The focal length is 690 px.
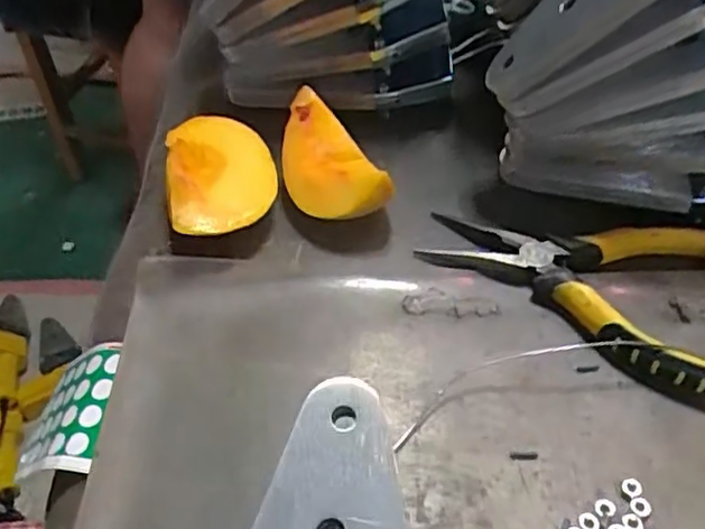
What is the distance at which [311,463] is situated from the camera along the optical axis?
0.222 meters

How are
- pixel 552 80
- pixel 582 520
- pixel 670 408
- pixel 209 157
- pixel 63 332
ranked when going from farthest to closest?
pixel 63 332, pixel 209 157, pixel 552 80, pixel 670 408, pixel 582 520

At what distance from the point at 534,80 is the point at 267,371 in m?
0.181

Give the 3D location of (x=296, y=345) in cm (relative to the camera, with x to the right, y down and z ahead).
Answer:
(-2.5, 3.6, 30.7)

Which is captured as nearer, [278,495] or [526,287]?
[278,495]

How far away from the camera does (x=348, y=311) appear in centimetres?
31.4

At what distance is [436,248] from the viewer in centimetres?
34.6

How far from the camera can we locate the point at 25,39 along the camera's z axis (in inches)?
47.40

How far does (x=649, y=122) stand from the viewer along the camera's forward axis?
12.34 inches

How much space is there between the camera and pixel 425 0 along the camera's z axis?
377 millimetres

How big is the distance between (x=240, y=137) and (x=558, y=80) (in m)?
0.161

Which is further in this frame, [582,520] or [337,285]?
[337,285]

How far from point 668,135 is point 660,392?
0.380ft

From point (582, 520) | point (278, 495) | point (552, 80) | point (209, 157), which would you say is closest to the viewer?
point (278, 495)

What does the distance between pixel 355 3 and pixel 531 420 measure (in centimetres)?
22.2

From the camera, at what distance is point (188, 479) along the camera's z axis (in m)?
0.270

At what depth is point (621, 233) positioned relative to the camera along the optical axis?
333mm

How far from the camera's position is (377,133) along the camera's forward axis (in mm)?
404

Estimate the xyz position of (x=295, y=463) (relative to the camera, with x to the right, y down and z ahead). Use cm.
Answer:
(-1.9, 6.4, 22.2)

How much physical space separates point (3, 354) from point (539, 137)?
1067 mm

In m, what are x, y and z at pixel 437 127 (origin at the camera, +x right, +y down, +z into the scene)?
(0.050, -0.081, 0.405)

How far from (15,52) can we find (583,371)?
1831 millimetres

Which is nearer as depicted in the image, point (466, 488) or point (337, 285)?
point (466, 488)
